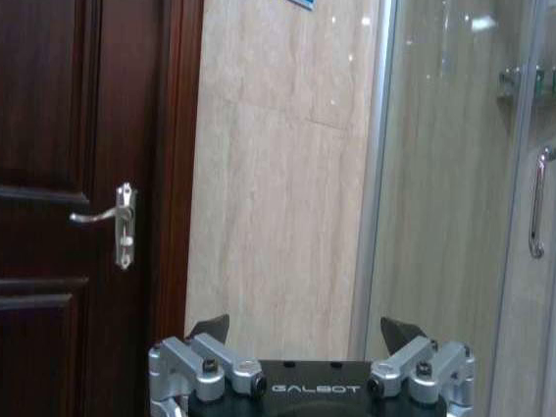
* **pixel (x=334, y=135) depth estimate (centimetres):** 86.2
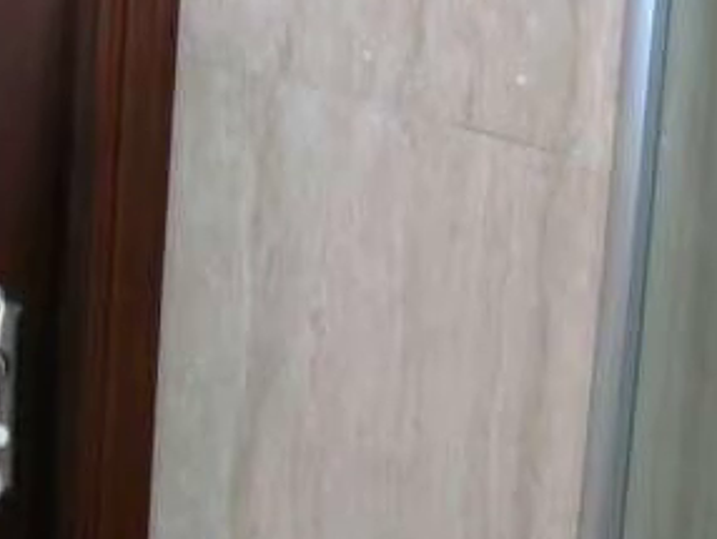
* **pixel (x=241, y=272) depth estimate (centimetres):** 73.9
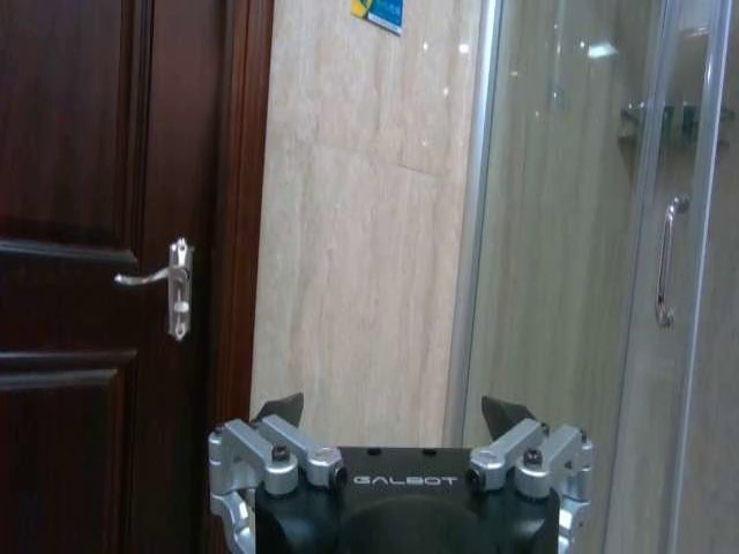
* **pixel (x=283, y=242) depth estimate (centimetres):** 71.6
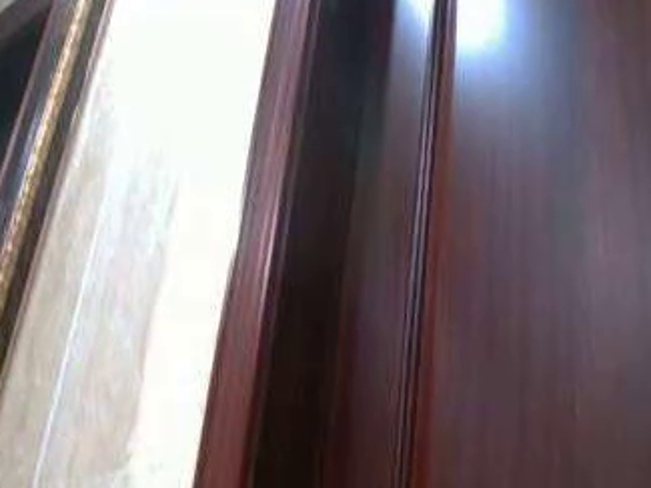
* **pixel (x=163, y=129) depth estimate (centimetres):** 110.3
